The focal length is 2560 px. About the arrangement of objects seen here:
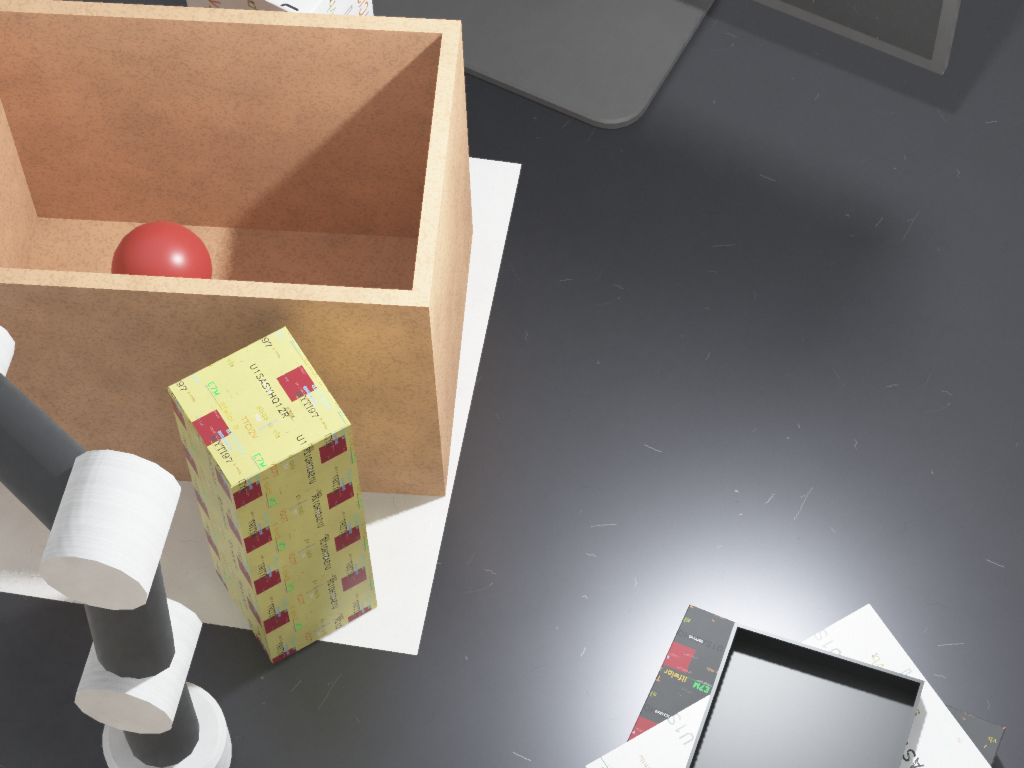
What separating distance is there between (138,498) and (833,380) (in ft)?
1.81

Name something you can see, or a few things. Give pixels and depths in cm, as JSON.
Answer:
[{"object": "box", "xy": [277, 492], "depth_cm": 137.6}]

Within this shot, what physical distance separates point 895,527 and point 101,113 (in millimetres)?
556

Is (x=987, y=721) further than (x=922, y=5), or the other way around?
(x=922, y=5)

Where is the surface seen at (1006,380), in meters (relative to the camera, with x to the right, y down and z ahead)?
(0.315, -0.002, 1.629)

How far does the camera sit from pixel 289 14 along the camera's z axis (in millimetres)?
1510

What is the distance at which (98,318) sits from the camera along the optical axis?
1.44 metres

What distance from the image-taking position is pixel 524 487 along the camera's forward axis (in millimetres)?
1596

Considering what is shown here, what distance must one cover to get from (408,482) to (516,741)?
17.9 centimetres

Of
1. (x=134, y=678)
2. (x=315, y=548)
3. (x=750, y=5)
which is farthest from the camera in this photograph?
(x=750, y=5)

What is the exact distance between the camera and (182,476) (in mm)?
1597

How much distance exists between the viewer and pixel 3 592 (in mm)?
1565

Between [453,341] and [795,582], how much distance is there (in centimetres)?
25.7

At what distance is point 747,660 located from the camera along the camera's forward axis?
1.47m

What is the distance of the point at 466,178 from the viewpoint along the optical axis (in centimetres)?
161.4

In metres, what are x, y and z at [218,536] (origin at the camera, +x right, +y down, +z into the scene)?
(-0.170, 0.088, 1.481)

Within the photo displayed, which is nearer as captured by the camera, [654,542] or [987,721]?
[987,721]

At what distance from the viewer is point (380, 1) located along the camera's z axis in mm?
1783
